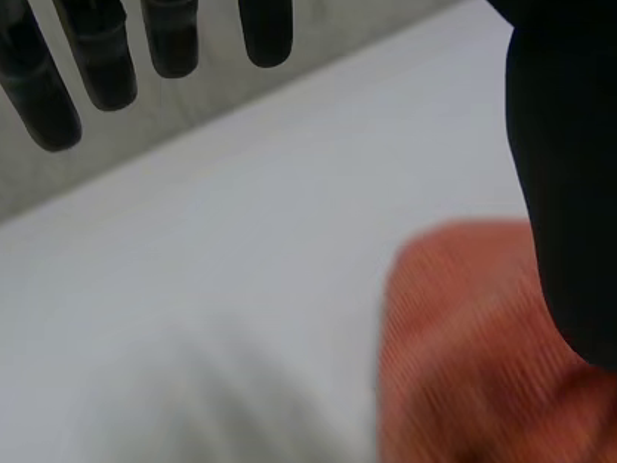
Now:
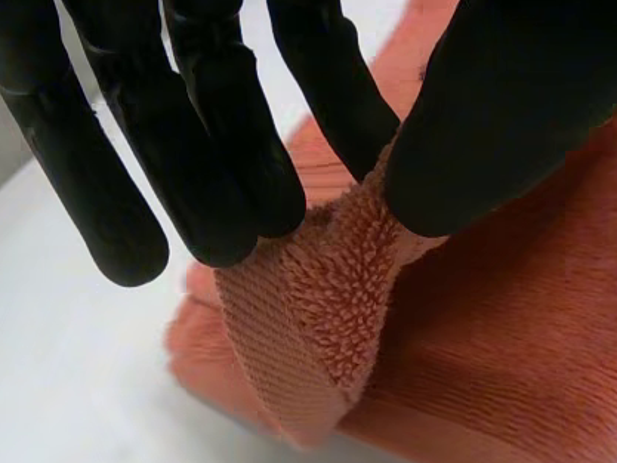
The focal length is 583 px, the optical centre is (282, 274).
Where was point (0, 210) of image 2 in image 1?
[178, 157]
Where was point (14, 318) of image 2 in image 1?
[188, 255]
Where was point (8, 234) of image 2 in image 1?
[185, 180]
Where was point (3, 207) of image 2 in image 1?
[181, 155]
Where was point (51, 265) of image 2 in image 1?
[230, 220]
